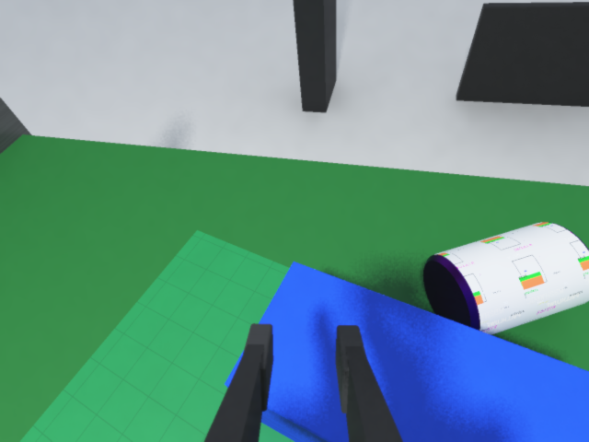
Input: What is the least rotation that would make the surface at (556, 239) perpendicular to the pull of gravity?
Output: Approximately 7 degrees.
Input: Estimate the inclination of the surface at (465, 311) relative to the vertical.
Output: Approximately 1 degree.
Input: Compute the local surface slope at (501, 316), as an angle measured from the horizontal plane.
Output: Approximately 61 degrees.
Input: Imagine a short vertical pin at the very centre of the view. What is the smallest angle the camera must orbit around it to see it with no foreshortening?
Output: Approximately 51 degrees.
